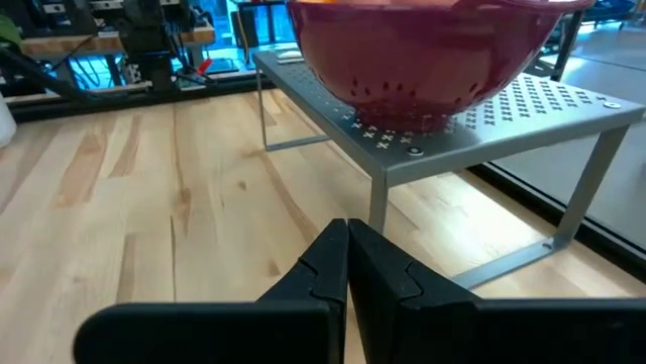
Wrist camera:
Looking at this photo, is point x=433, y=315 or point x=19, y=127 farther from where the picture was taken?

point x=19, y=127

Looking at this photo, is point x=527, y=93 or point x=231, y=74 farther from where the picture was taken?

point x=231, y=74

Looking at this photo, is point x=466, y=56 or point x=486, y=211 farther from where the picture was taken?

point x=486, y=211

